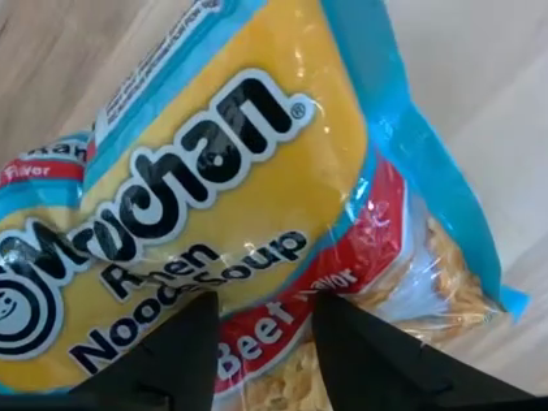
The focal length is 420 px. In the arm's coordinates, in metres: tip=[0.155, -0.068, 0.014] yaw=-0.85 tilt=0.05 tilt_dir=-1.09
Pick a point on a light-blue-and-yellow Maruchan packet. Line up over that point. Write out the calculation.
Light-blue-and-yellow Maruchan packet: pixel (195, 195)
Where the gripper would land: (265, 312)
Error right in the picture ~ -0.016 m
Error up in the picture ~ 0.037 m
Picture right, in the arm's axes = (cos(yaw), sin(yaw)) = (cos(-0.85), sin(-0.85)) = (0.660, -0.751)
Picture up, in the arm's axes = (-sin(yaw), cos(yaw)) = (0.751, 0.660)
Move = error right * picture right + error up * picture up = -0.016 * (0.660, -0.751) + 0.037 * (0.751, 0.660) = (0.017, 0.036) m
Goal = tip + move = (0.155, -0.068) + (0.017, 0.036) = (0.172, -0.032) m
Length of the move = sqrt(0.017**2 + 0.036**2) = 0.040 m
Lined up to begin with (within 0.02 m)? 0.040 >= 0.02, so no
